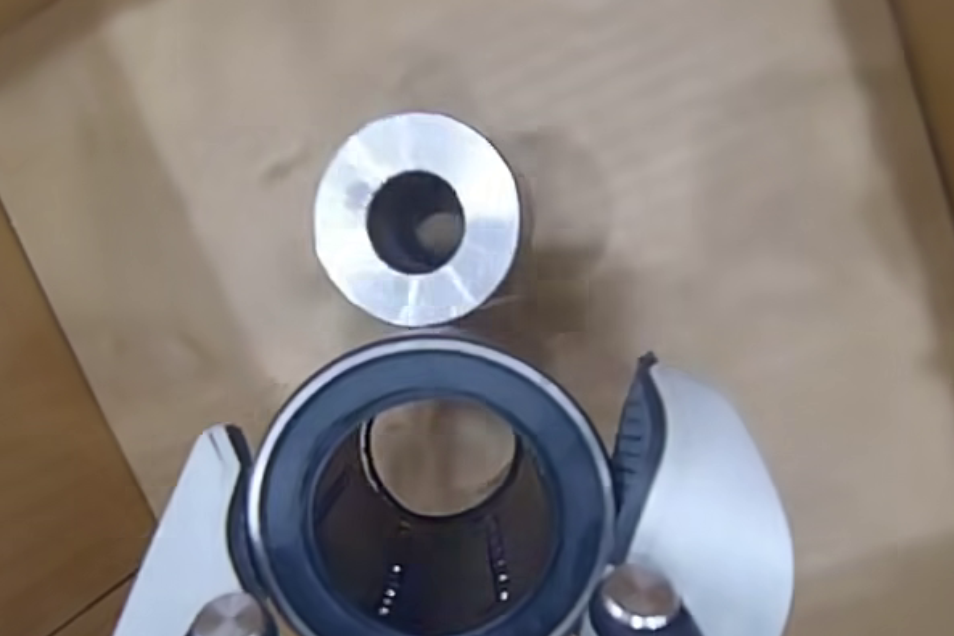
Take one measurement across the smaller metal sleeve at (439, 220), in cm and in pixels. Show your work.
True size ~ 3.8 cm
Opposite edges: (314, 220), (520, 220)
Apparent size = 520 - 314 = 206 px
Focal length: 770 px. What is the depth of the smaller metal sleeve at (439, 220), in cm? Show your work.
Depth = focal length * true size / apparent size = 770 * 3.8 / 206 = 14.2 cm
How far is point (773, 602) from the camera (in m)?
0.094
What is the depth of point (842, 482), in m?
0.185
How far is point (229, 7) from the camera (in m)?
0.183
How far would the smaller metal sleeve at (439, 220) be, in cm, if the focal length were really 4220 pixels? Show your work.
Depth = focal length * true size / apparent size = 4220 * 3.8 / 206 = 77.8 cm
